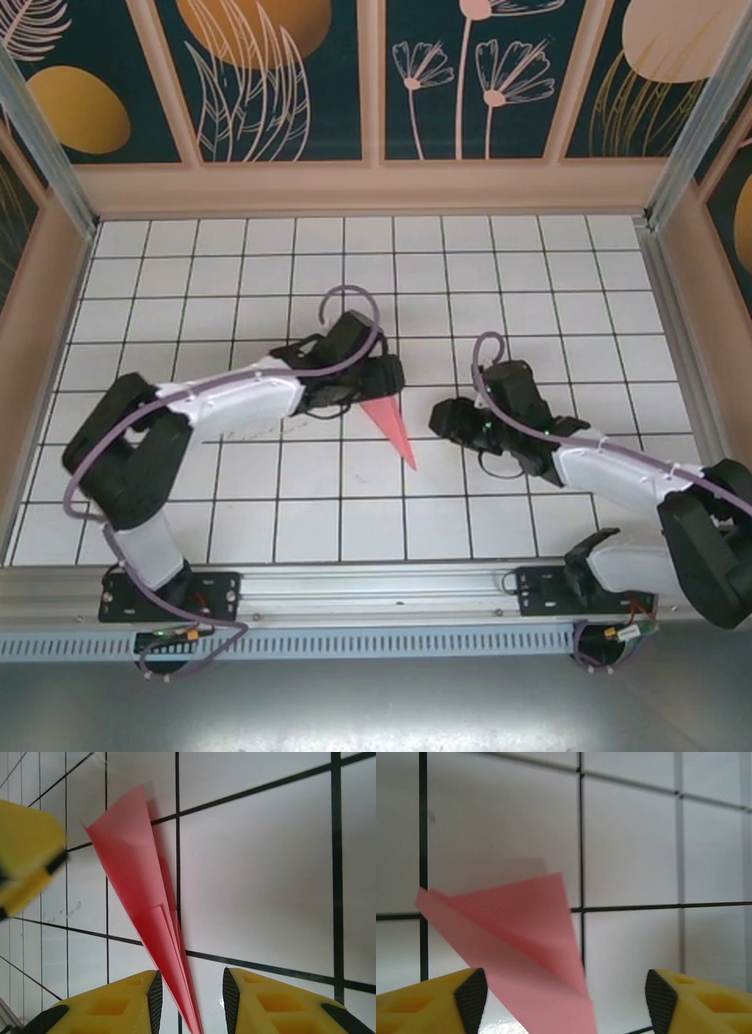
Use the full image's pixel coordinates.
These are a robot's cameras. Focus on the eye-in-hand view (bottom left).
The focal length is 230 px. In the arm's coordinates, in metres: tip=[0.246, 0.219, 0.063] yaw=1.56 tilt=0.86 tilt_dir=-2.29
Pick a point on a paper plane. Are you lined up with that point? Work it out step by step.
Paper plane: pixel (138, 875)
Going straight down, the gripper lands at: (253, 958)
Gap right in the picture ≈ -0.097 m
Gap up in the picture ≈ 0.057 m
Picture right, in the arm's axes = (cos(yaw), sin(yaw)) = (cos(1.56), sin(1.56)) = (0.011, 1.000)
Picture up, in the arm's axes = (-sin(yaw), cos(yaw)) = (-1.000, 0.011)
Move = gap right * picture right + gap up * picture up = -0.097 * (0.011, 1.000) + 0.057 * (-1.000, 0.011) = (-0.058, -0.096) m
New position = tip + move = (0.246, 0.219) + (-0.058, -0.096) = (0.188, 0.123) m
Distance to move = sqrt((-0.058)^2 + (-0.096)^2) = 0.112 m
Lined up (within 0.02 m)? 0.112 >= 0.02, so no
